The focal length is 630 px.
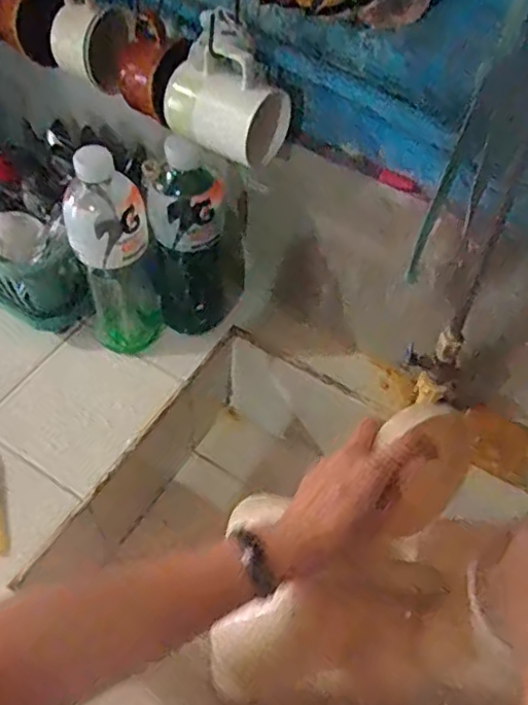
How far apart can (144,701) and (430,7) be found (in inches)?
27.41

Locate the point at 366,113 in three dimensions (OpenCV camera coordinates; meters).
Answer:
(0.105, -0.244, 0.637)

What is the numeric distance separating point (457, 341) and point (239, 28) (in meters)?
0.401

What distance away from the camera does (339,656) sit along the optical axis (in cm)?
53.8

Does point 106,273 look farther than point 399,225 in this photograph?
Yes

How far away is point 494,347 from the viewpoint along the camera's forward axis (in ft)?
2.439

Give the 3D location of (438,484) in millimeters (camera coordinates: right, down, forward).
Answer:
(159, 119, 569)

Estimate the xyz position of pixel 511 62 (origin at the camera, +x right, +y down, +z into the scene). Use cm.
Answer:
(19.3, -22.7, 48.7)

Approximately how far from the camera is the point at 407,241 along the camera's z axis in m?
0.698

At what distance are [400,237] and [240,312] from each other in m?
0.289

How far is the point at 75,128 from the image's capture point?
848 mm

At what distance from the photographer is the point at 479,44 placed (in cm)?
51.3

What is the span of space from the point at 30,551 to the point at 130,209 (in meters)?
0.405

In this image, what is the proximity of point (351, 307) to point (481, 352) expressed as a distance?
0.584ft

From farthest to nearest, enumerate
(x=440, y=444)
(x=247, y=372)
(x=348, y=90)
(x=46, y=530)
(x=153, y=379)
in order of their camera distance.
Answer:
1. (x=247, y=372)
2. (x=153, y=379)
3. (x=46, y=530)
4. (x=348, y=90)
5. (x=440, y=444)

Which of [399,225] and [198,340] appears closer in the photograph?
[399,225]

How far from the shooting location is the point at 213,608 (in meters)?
0.413

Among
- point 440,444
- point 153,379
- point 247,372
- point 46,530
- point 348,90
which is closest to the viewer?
point 440,444

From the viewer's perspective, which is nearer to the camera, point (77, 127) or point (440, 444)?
point (440, 444)

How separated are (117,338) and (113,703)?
1.410 ft

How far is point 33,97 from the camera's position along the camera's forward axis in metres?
0.872

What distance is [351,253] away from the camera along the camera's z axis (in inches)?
30.32

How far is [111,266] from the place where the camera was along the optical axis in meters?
0.726
